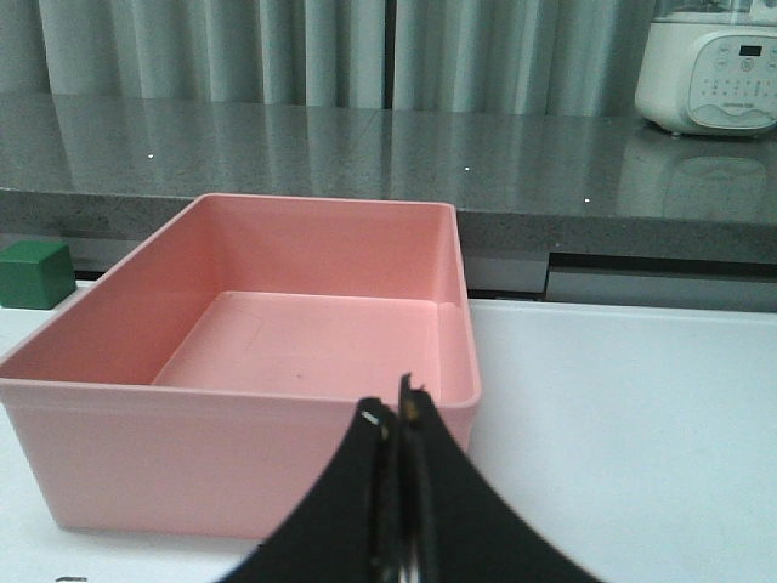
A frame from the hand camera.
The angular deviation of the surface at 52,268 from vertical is 2°.
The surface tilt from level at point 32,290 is 89°.
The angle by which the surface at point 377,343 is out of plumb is 89°.
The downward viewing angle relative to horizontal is 26°.
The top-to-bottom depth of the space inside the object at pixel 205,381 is 9.8 cm.
